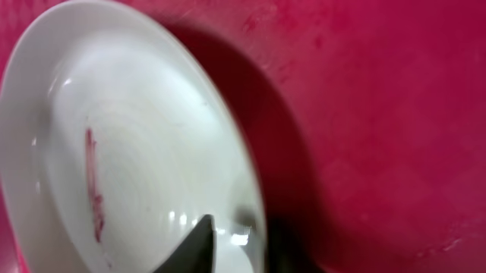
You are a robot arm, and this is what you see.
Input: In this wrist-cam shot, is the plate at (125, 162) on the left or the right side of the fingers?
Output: left
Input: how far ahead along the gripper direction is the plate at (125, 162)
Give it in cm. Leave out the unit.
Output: 4.0
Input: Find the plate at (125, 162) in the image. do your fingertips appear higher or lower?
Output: lower
